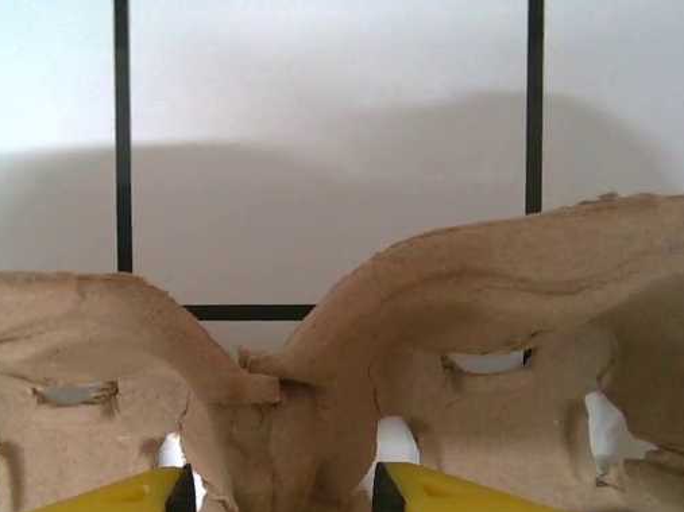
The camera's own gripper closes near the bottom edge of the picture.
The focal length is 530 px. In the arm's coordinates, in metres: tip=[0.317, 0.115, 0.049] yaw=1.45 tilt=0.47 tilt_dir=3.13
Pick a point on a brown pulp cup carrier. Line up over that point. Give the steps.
Brown pulp cup carrier: pixel (591, 284)
Going straight down, the gripper lands at: (284, 492)
Error right in the image ~ 0.051 m
Error up in the image ~ 0.035 m
Image right, in the arm's axes = (cos(yaw), sin(yaw)) = (cos(1.45), sin(1.45)) = (0.121, 0.993)
Image up, in the arm's axes = (-sin(yaw), cos(yaw)) = (-0.993, 0.121)
Move = error right * image right + error up * image up = 0.051 * (0.121, 0.993) + 0.035 * (-0.993, 0.121) = (-0.029, 0.055) m
Target = tip + move = (0.317, 0.115) + (-0.029, 0.055) = (0.288, 0.170) m
Length of the move = sqrt((-0.029)**2 + 0.055**2) = 0.062 m
Lined up before the move (within 0.02 m)? 0.062 >= 0.02, so no
